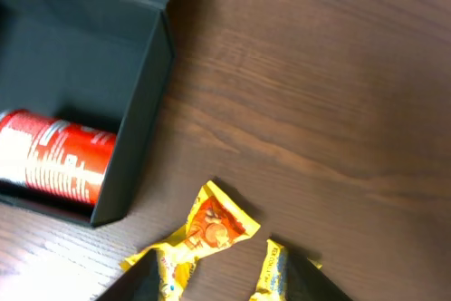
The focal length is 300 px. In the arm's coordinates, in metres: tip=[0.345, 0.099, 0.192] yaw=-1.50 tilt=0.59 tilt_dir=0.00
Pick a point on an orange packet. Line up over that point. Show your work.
Orange packet: pixel (206, 226)
Going straight down, the gripper lands at: (210, 231)
Error right in the image ≈ -0.003 m
Error up in the image ≈ 0.005 m
Image right, in the arm's axes = (cos(yaw), sin(yaw)) = (cos(-1.50), sin(-1.50)) = (0.071, -0.997)
Image up, in the arm's axes = (-sin(yaw), cos(yaw)) = (0.997, 0.071)
Move = error right × image right + error up × image up = -0.003 × (0.071, -0.997) + 0.005 × (0.997, 0.071) = (0.005, 0.003) m
New position = tip + move = (0.345, 0.099) + (0.005, 0.003) = (0.350, 0.102) m
Distance to move = √(0.005² + 0.003²) = 0.006 m
Already lined up (within 0.02 m)? 0.006 < 0.02, so yes
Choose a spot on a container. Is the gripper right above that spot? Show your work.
Container: pixel (144, 118)
Going straight down, the gripper lands at: (210, 231)
Error right in the image ≈ -0.061 m
Error up in the image ≈ 0.102 m
Image right, in the arm's axes = (cos(yaw), sin(yaw)) = (cos(-1.50), sin(-1.50)) = (0.071, -0.997)
Image up, in the arm's axes = (-sin(yaw), cos(yaw)) = (0.997, 0.071)
Move = error right × image right + error up × image up = -0.061 × (0.071, -0.997) + 0.102 × (0.997, 0.071) = (0.097, 0.068) m
New position = tip + move = (0.345, 0.099) + (0.097, 0.068) = (0.442, 0.167) m
Distance to move = √(0.097² + 0.068²) = 0.118 m
Lined up (within 0.02 m)? 0.118 ≥ 0.02, so no
